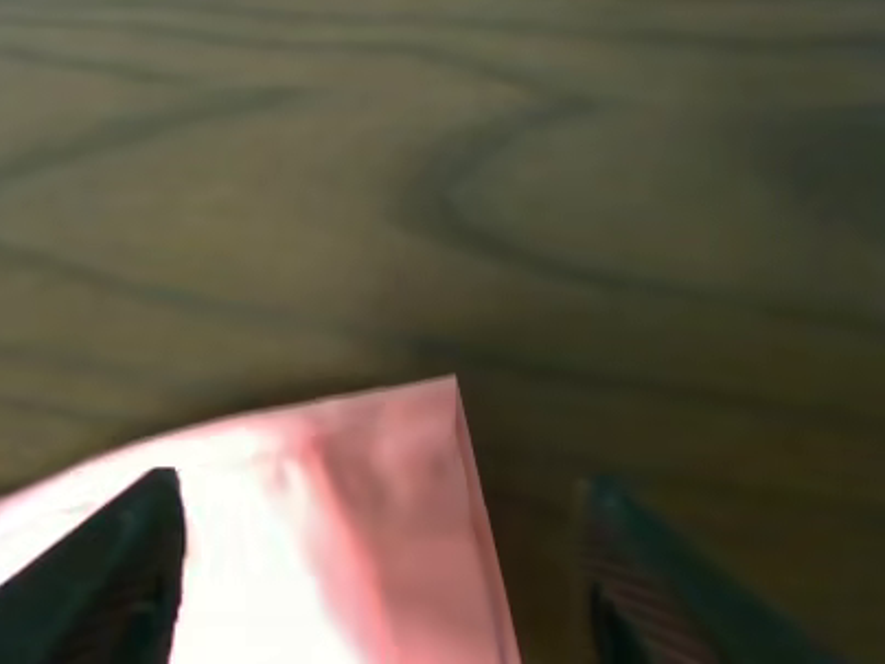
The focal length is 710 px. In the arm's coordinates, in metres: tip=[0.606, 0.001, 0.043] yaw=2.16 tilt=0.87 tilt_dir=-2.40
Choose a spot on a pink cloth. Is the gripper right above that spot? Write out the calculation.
Pink cloth: at (345, 575)
Spot straight below the gripper: (425, 549)
Offset right in the picture: about -0.016 m
Offset up in the picture: about -0.005 m
Picture right, in the arm's axes = (cos(yaw), sin(yaw)) = (cos(2.16), sin(2.16)) = (-0.556, 0.831)
Picture up, in the arm's axes = (-sin(yaw), cos(yaw)) = (-0.831, -0.556)
Move = offset right * picture right + offset up * picture up = -0.016 * (-0.556, 0.831) + (-0.005) * (-0.831, -0.556) = (0.013, -0.011) m
Target = tip + move = (0.606, 0.001) + (0.013, -0.011) = (0.619, -0.010) m
Distance to move = sqrt(0.013^2 + (-0.011)^2) = 0.017 m
Lined up (within 0.02 m)? 0.017 < 0.02, so yes
